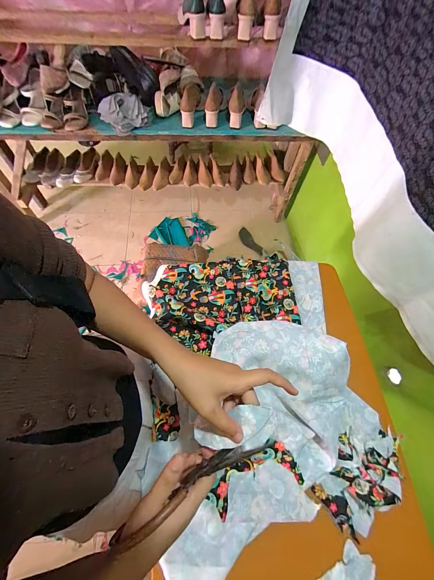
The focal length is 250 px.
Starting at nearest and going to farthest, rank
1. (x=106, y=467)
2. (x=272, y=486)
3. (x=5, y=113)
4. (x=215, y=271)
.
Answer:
(x=106, y=467) < (x=272, y=486) < (x=215, y=271) < (x=5, y=113)

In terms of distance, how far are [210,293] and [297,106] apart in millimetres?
867

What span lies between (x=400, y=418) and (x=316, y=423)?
0.557m

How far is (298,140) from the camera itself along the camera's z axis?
1.118 metres

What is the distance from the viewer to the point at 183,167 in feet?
4.586

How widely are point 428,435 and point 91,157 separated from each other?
1883 mm

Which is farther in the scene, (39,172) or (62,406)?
(39,172)

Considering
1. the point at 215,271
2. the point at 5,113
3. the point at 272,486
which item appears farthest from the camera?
the point at 5,113

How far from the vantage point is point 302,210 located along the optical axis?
1370 mm

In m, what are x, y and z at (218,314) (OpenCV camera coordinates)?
(0.003, 0.057, 0.583)

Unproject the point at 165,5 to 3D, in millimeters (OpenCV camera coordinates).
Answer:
(-208, -1145, 992)

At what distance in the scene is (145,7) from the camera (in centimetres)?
95.2

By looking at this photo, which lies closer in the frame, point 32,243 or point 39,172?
point 32,243

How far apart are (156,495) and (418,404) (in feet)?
2.753

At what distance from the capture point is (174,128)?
1019 mm

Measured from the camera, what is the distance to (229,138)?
3.470ft

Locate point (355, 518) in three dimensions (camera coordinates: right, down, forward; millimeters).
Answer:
(245, 403, 435)

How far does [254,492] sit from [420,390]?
615 millimetres

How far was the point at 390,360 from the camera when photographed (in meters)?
0.820

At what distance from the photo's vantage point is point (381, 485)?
1.456 feet

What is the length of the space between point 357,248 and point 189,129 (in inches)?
32.12

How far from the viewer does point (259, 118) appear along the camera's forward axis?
100.0 cm

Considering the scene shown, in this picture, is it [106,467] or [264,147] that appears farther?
[264,147]
